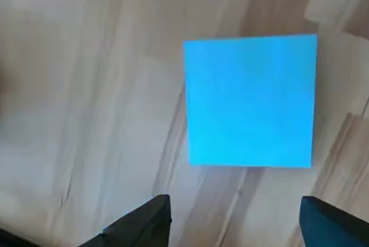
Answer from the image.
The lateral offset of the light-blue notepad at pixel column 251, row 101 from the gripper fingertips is 11 mm right.
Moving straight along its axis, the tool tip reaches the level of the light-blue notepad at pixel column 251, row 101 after 76 mm.
